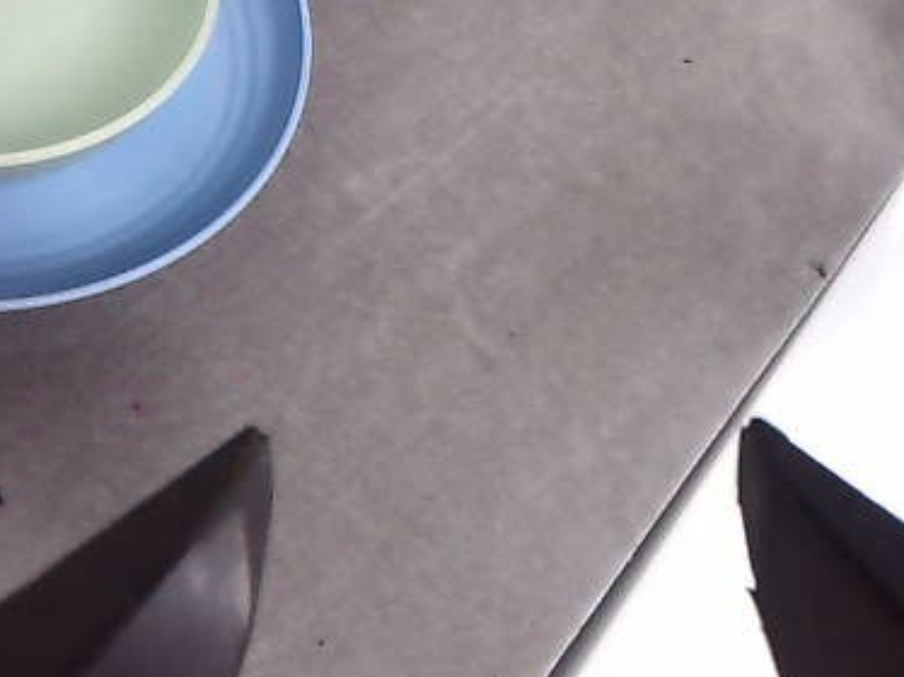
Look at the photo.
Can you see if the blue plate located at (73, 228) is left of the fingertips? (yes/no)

yes

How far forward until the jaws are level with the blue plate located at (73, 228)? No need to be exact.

I'd say 0.18m.

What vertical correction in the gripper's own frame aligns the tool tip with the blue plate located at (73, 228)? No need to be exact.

Go 0.05m down.

